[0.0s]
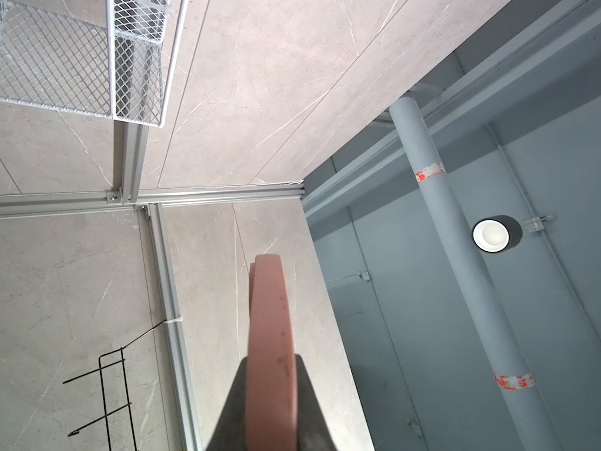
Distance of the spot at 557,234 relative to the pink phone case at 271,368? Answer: 266.6 cm
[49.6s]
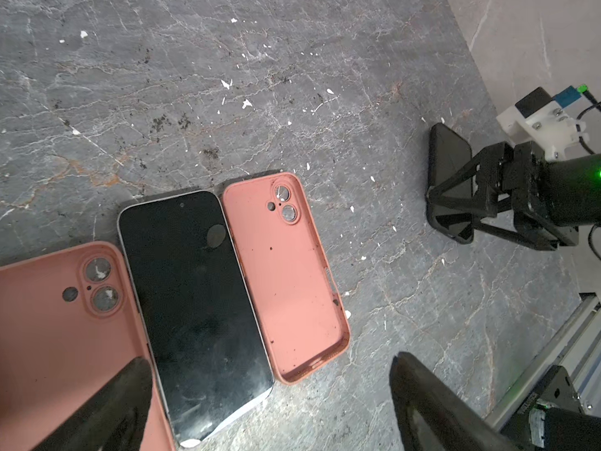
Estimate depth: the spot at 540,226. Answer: 28.4 cm
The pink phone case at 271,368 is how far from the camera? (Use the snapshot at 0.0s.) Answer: 6.9 cm
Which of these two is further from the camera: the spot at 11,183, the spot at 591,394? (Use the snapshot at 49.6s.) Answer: The spot at 591,394
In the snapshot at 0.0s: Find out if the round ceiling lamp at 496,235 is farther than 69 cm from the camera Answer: Yep
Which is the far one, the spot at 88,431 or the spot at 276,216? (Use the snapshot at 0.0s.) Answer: The spot at 276,216
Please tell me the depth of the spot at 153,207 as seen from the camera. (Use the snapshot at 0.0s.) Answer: 64.1 cm
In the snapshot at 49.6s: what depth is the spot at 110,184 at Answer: 17.9 cm
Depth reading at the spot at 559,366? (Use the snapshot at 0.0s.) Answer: 216.2 cm
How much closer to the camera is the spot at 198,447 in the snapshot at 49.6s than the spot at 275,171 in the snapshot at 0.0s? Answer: 60.8 cm
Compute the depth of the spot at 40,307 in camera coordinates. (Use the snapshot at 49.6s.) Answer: 14.3 cm
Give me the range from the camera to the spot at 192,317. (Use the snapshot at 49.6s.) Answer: 18.2 cm
